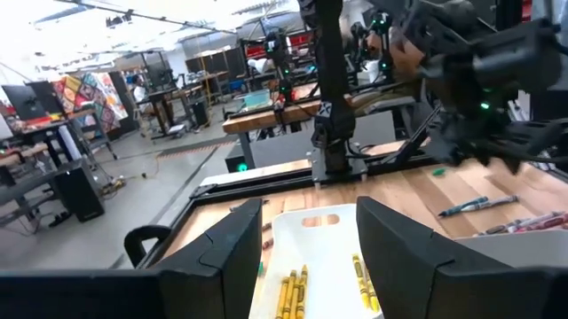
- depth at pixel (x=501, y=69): 1.1 feet
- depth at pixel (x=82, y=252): 8.1 feet
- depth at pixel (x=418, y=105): 5.6 feet
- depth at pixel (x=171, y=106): 19.2 feet
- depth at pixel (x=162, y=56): 17.5 feet
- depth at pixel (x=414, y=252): 0.2 feet
